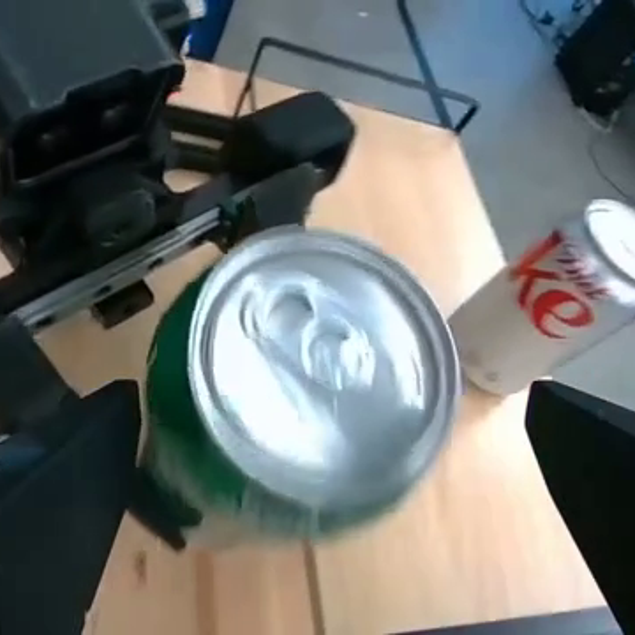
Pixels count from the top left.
Would a 0.03 m slot accommodate the green soda can at pixel (304, 373) widthwise? Write 1 for yes and 0 for no. 0
Checking: how far is the Diet Coke can at pixel (577, 288) from my camera right now, in m? Digits only. 0.281
